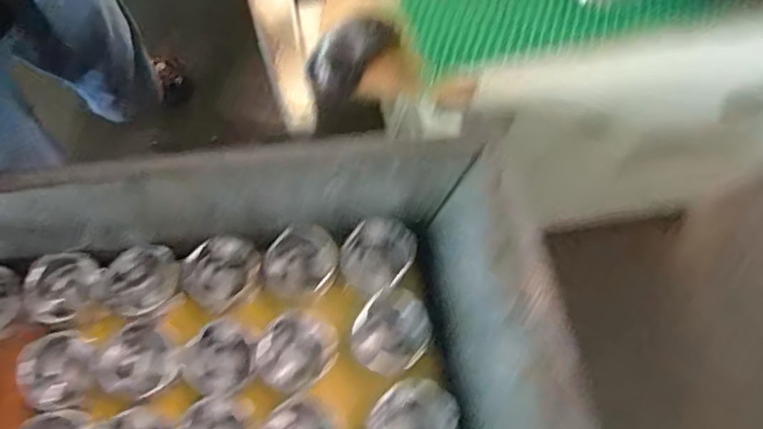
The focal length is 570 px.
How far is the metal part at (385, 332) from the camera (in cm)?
73.6
